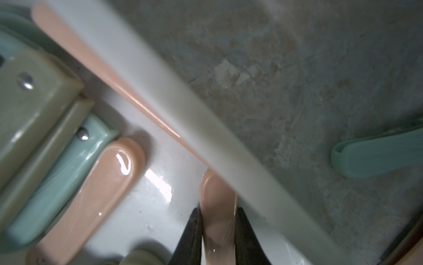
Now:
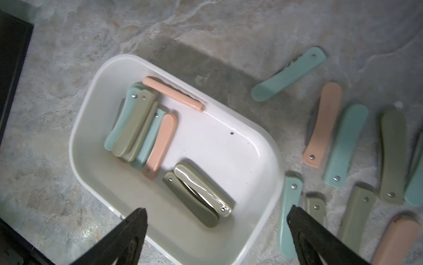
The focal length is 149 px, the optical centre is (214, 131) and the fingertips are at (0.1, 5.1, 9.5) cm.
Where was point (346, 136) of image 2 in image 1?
out of view
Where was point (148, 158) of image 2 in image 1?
[46, 235]
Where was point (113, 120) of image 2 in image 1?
out of view
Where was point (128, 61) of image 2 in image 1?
out of view
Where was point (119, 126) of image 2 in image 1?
out of view
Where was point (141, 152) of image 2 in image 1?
[23, 218]
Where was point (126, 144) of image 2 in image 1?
out of view
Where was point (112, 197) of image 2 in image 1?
out of view
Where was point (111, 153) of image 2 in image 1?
out of view
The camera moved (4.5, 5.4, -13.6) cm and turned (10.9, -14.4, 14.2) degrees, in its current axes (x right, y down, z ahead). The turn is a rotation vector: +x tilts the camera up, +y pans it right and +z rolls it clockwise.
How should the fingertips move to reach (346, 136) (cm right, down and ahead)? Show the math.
In image 1: out of view, so can't triangulate
Depth by eye ≈ 18.2 cm
Right of the camera = (x - centre x) × depth / focal length = (346 - 214) × 18.2 / 149 = 16.1 cm
Down from the camera = (y - centre y) × depth / focal length = (136 - 131) × 18.2 / 149 = 0.6 cm
Offset = (right, down, depth) - fingertips = (16.1, 0.6, 18.2) - (0.1, 5.1, 9.5) = (16.0, -4.5, 8.7) cm
Between the fingers? no
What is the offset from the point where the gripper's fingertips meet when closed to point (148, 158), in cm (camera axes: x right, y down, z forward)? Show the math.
In image 1: (46, 235)
Lens distortion: small
Corrected for the turn = (46, 235) rotated by (-10.9, 14.4, -14.2) degrees = (123, 290)
Shift in y = 290 - 158 = 132 px
Pixels from centre = 290 - 131 = 159 px
Depth = (focal length × move down - pixels from centre × move ahead) / shift = (149 × 5.4 - 159 × (-13.6)) / 132 = (804.6 - (-2162.4)) / 132 = 2967 / 132 = 22.5 cm
Right of the camera ≈ -10.0 cm
Down from the camera ≈ 3.9 cm
Offset = (right, down, depth) - fingertips = (-10.0, 3.9, 22.5) - (0.1, 5.1, 9.5) = (-10.1, -1.2, 13.0) cm
Between the fingers? no
